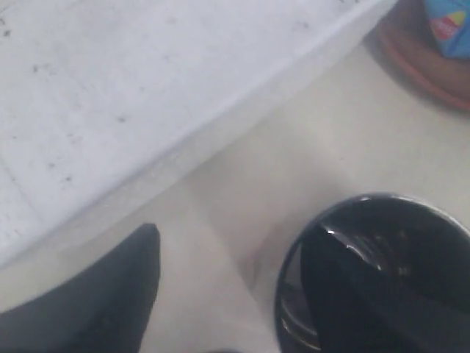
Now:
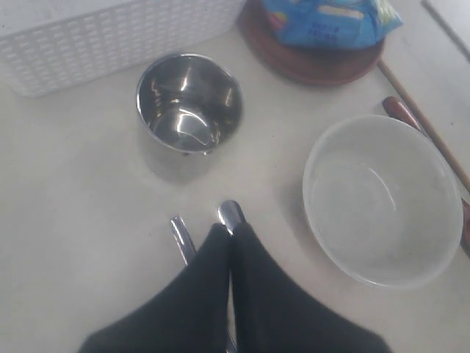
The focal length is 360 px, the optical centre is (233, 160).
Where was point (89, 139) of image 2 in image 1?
[172, 292]
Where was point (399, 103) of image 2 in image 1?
out of view
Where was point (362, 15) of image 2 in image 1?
out of view
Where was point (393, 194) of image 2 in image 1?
out of view
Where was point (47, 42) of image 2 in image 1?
[74, 223]
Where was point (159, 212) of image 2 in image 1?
out of view
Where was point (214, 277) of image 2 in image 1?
on the gripper
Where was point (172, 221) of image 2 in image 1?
out of view
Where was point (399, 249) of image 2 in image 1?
out of view
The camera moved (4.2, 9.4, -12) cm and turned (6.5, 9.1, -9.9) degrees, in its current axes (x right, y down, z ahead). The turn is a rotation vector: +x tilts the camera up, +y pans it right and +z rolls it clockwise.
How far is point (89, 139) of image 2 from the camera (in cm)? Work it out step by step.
Match in image 1: (172, 292)
Lens distortion: small
Corrected for the turn = (172, 292) rotated by (-6.5, -9.1, 9.9) degrees = (78, 329)
Disparity in y = 329 - 139 = 190 px
Pixels from centre = 329 - 160 = 169 px
Depth = (focal length · move down - pixels from centre · move ahead) / disparity = (360 · 9.4 - 169 · (-12)) / 190 = (3384 - (-2028)) / 190 = 5412 / 190 = 28.5 cm
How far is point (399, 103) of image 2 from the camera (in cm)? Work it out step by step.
Match in image 1: out of view, so can't triangulate
Estimated depth ≈ 35.3 cm
